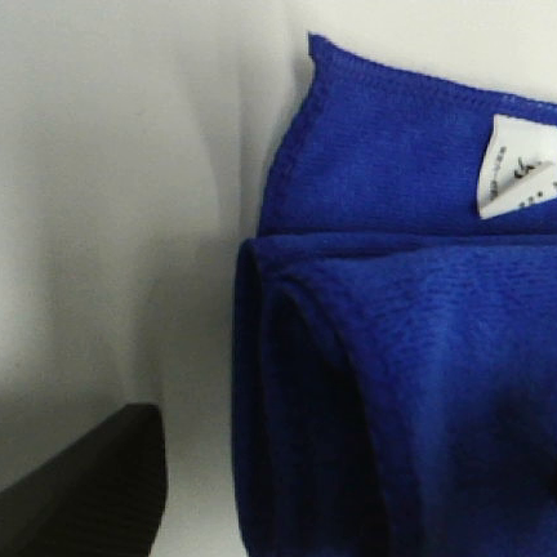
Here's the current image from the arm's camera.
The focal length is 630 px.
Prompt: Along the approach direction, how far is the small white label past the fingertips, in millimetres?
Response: 64

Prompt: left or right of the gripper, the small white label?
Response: right

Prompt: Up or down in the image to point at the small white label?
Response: up

